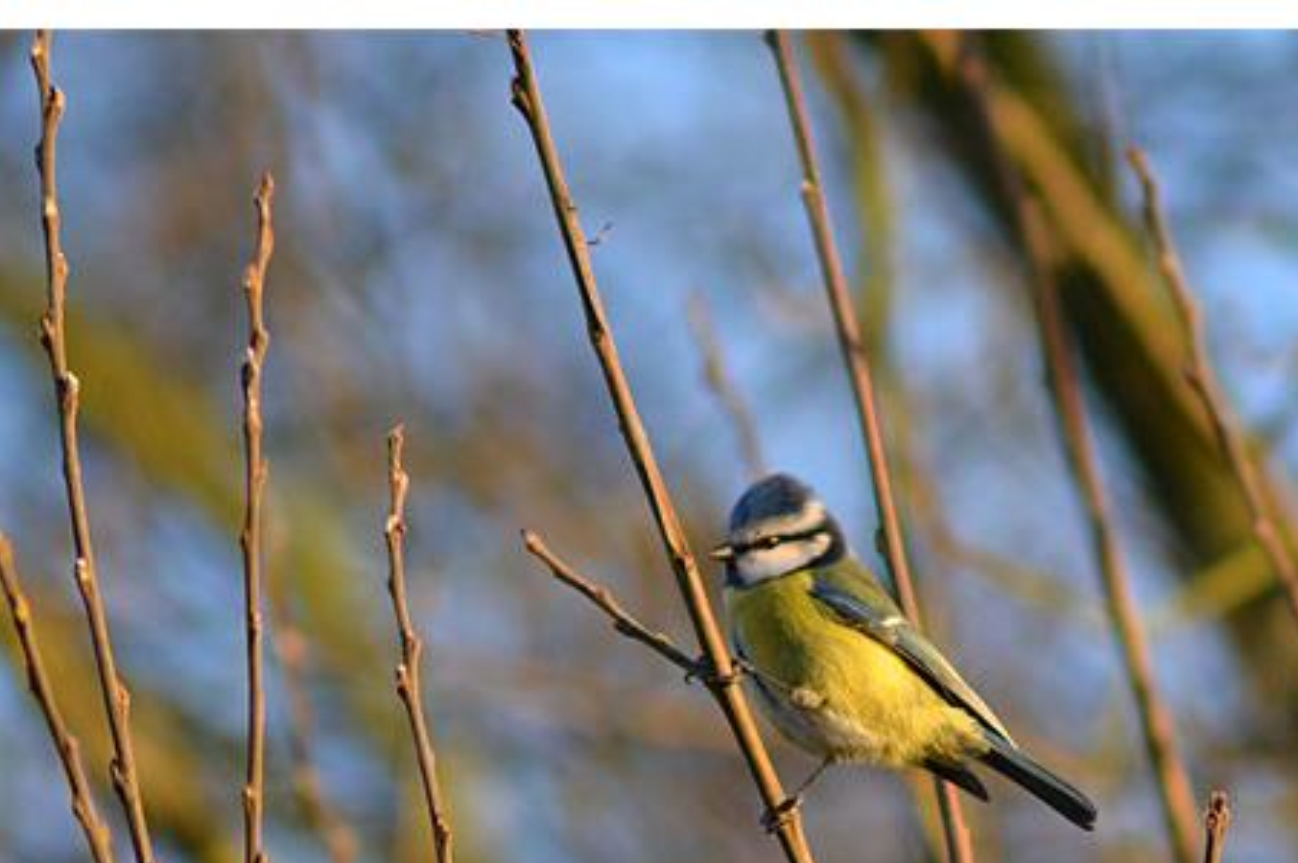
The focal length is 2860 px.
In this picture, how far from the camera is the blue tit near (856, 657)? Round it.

Approx. 67 centimeters

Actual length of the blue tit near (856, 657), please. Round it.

Approx. 11 centimeters

